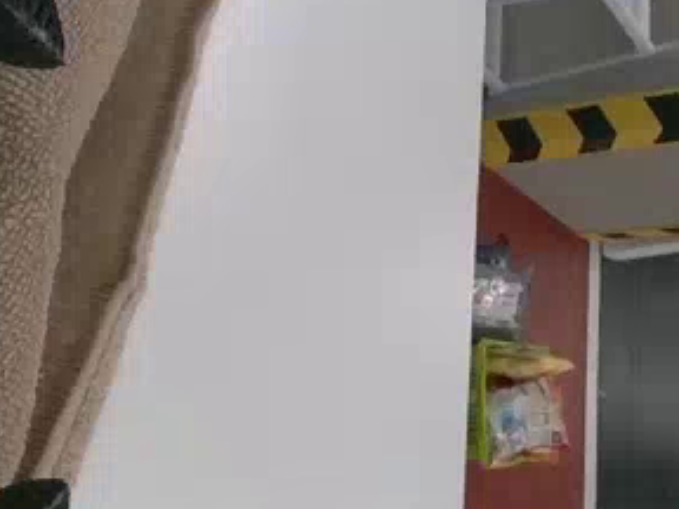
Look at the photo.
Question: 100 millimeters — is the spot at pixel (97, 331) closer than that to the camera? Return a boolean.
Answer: false

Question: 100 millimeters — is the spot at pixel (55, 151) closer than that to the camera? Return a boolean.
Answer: false

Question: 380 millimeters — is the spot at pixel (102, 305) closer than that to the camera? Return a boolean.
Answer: true

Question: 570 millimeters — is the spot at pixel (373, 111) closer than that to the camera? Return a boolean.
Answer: true

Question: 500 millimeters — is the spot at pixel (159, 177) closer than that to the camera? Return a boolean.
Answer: true

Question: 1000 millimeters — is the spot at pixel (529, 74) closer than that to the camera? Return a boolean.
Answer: false

